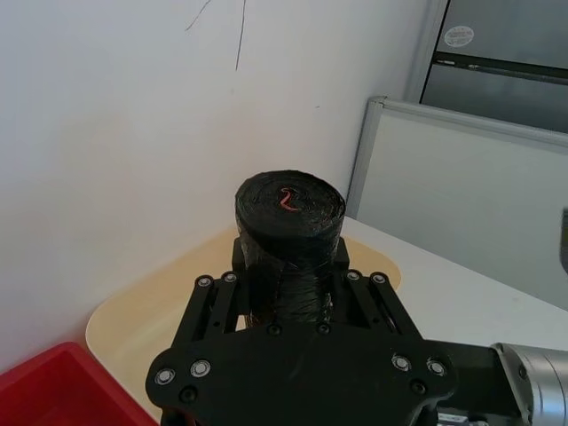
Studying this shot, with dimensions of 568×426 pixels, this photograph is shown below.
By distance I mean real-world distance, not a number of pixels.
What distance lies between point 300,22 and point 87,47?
289mm

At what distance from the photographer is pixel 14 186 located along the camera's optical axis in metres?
0.262

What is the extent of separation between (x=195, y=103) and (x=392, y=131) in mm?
507

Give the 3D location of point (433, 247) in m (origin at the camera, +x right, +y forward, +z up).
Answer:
(0.342, 0.807, -0.091)

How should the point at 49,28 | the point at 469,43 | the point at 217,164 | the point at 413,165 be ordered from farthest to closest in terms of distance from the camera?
the point at 469,43 → the point at 413,165 → the point at 217,164 → the point at 49,28

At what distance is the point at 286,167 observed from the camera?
22.82 inches

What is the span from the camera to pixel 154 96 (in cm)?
33.1

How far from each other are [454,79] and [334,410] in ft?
3.284

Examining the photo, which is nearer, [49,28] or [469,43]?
[49,28]

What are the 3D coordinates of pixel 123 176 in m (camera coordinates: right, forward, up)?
(-0.156, 0.336, 0.030)

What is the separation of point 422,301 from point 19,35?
554 millimetres

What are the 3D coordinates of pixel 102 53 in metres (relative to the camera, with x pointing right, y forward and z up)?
(-0.147, 0.277, 0.123)

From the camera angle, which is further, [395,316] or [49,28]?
[49,28]

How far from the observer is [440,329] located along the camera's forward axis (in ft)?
1.580

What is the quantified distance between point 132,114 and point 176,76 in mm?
58

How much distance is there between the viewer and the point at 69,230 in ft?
1.022

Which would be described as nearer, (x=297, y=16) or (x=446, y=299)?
(x=297, y=16)

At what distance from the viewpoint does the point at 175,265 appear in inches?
17.07

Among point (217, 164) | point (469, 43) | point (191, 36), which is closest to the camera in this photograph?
point (191, 36)

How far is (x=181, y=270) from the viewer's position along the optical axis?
1.450 feet

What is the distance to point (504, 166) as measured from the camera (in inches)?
26.78

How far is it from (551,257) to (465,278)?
0.819 feet

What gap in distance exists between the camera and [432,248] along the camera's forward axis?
809 mm
